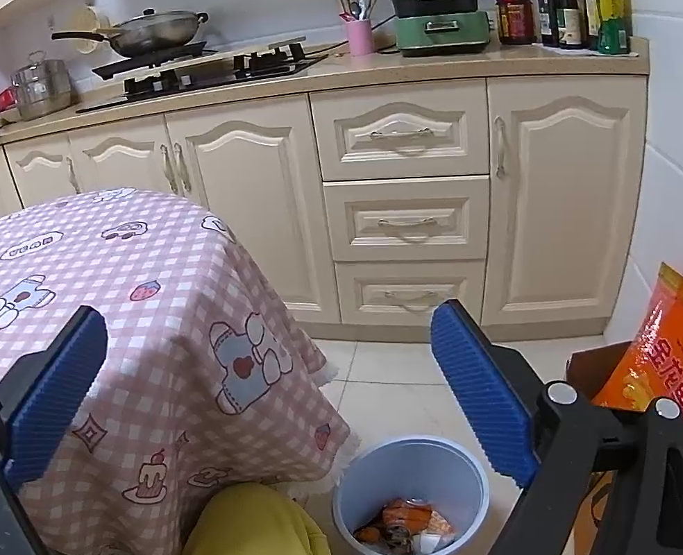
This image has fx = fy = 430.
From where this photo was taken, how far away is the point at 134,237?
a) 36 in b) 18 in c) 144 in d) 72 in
b
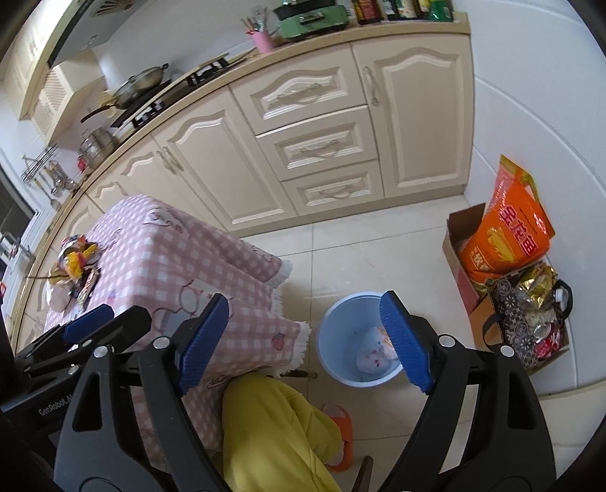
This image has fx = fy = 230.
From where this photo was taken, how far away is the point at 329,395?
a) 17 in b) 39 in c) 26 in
c
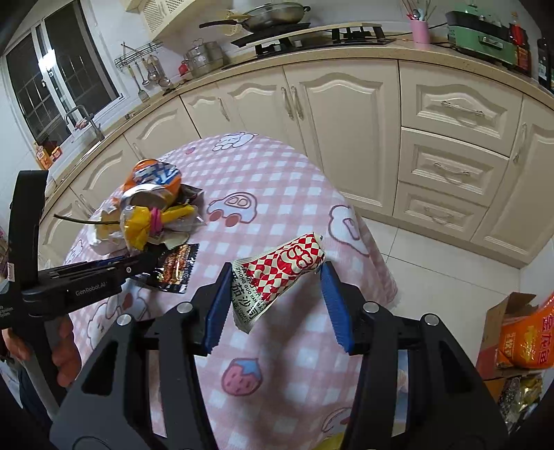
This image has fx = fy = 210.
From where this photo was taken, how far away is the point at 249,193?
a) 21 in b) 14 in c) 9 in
c
